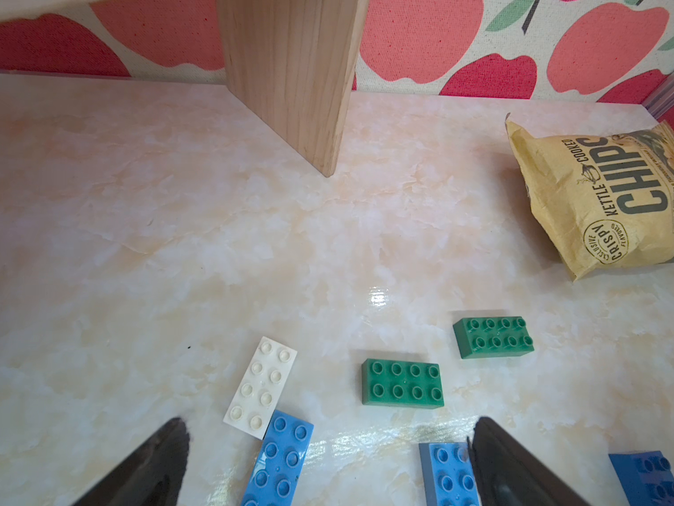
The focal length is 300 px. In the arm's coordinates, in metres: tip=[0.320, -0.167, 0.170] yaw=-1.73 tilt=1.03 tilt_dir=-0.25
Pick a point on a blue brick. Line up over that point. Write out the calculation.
Blue brick: pixel (653, 491)
Where the gripper would land: (303, 446)
Error right in the image ~ 0.266 m
Error up in the image ~ -0.027 m
Image right, in the arm's axes = (cos(yaw), sin(yaw)) = (cos(-1.73), sin(-1.73)) = (-0.159, -0.987)
Image up, in the arm's axes = (-sin(yaw), cos(yaw)) = (0.987, -0.159)
Move = error right * image right + error up * image up = 0.266 * (-0.159, -0.987) + (-0.027) * (0.987, -0.159) = (-0.069, -0.258) m
Goal = tip + move = (0.320, -0.167) + (-0.069, -0.258) = (0.251, -0.425) m
Length of the move = sqrt((-0.069)**2 + (-0.258)**2) = 0.267 m
Lined up before moving (within 0.02 m)? 0.267 >= 0.02, so no
